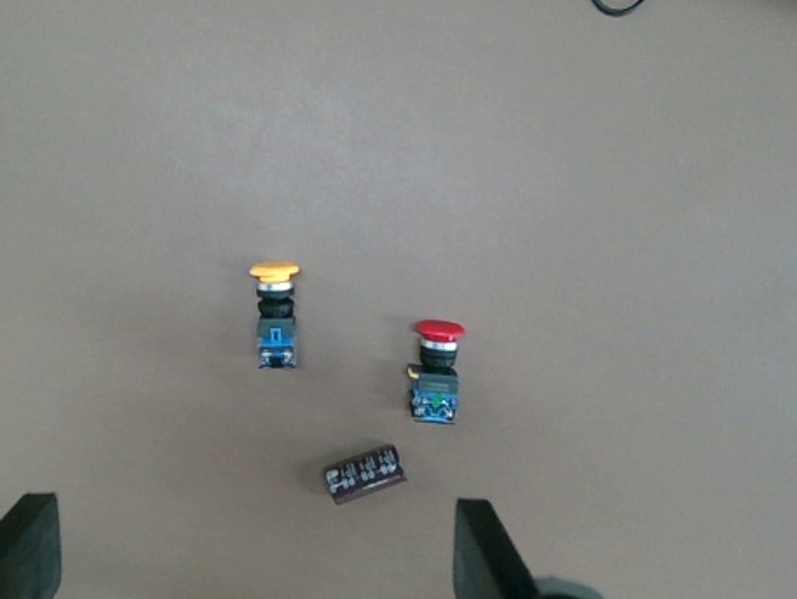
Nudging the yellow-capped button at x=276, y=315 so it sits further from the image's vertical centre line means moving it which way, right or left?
left

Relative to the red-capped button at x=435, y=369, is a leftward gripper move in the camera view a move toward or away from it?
away from

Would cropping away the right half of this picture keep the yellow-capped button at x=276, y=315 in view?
yes

